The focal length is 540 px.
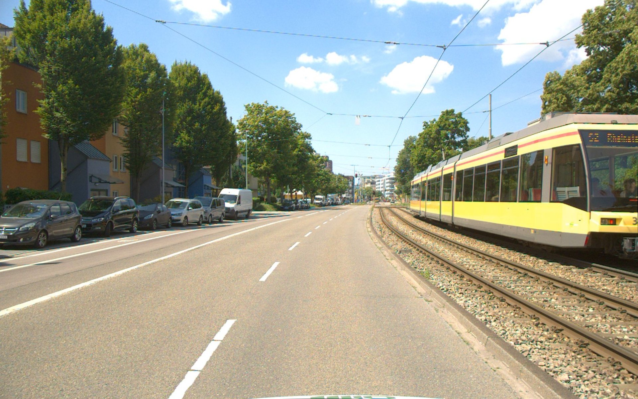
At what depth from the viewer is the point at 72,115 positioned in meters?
28.4

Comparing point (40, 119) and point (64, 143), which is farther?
point (40, 119)

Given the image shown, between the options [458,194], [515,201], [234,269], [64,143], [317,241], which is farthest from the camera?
[64,143]

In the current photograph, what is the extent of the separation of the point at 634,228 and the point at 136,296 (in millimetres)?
9516

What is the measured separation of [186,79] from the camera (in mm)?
49542

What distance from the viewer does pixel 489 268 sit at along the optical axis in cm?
1247

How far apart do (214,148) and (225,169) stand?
1157cm

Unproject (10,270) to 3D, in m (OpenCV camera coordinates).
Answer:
(-7.24, 1.63, 12.38)

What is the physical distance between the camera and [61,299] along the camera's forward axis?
7.95 m

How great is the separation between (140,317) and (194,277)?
339cm

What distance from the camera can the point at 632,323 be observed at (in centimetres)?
700

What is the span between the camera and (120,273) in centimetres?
1082

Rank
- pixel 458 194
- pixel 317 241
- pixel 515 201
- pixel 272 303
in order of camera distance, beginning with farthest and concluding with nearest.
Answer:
pixel 458 194, pixel 317 241, pixel 515 201, pixel 272 303

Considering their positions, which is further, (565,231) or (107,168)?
(107,168)

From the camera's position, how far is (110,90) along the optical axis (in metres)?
29.1

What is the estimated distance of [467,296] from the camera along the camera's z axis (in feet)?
27.6

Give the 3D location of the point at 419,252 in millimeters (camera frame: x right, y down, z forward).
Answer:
(2823, 1590, 15845)

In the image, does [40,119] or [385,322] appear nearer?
[385,322]

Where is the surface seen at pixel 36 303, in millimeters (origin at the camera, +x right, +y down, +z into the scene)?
(-4126, 1459, 7697)

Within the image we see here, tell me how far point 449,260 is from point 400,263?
1.92 metres

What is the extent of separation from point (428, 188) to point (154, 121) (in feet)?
67.4

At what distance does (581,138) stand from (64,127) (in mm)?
25860

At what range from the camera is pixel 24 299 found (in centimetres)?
817
